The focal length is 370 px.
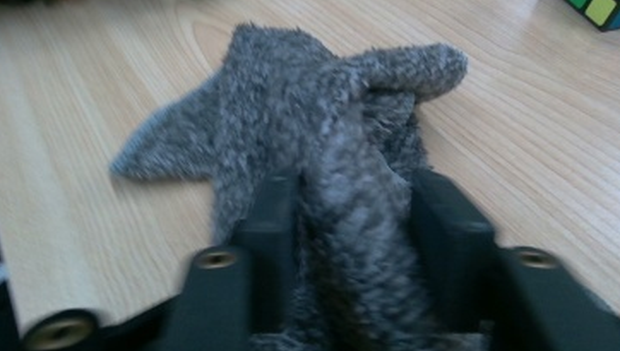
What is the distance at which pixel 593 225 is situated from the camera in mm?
141

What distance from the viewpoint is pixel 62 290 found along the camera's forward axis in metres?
0.135

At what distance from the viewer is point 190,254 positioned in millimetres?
140

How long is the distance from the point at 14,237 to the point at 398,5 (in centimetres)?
23.0

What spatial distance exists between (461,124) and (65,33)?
23.1cm

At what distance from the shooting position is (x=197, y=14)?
232 mm

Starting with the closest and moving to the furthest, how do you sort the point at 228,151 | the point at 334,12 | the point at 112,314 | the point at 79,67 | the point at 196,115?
1. the point at 112,314
2. the point at 228,151
3. the point at 196,115
4. the point at 79,67
5. the point at 334,12

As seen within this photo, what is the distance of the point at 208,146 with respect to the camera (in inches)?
6.42

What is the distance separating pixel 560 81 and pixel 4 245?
263 mm

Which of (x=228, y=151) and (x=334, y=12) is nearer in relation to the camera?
(x=228, y=151)

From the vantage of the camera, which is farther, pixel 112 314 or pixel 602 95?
pixel 602 95

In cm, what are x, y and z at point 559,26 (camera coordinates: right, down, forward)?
(14.8, -8.8, 21.4)

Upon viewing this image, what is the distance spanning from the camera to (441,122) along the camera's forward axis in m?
0.175

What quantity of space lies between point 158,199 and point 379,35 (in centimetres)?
15.0

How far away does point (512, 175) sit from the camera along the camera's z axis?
0.156m

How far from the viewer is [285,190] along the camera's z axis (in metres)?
0.089

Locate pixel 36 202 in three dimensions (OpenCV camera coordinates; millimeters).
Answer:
(-114, 11, 157)
